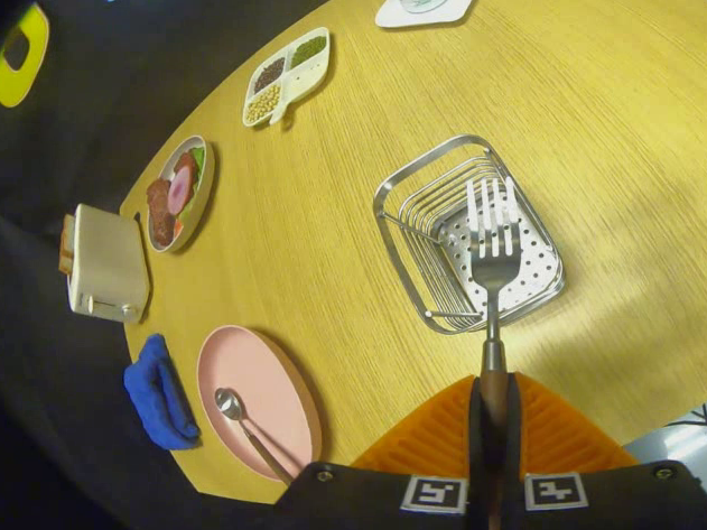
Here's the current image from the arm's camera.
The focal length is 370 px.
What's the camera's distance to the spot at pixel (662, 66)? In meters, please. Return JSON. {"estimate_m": 0.191}
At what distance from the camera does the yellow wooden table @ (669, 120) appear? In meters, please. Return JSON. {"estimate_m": 0.184}
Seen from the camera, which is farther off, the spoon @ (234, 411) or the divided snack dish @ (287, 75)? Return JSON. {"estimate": "divided snack dish"}
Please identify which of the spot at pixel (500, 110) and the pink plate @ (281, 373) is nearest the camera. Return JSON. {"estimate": "spot at pixel (500, 110)"}
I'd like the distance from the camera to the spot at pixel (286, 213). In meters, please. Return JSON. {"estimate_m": 0.412}
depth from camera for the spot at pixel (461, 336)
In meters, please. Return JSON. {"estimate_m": 0.260}
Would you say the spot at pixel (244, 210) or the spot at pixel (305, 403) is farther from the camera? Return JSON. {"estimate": "spot at pixel (244, 210)"}
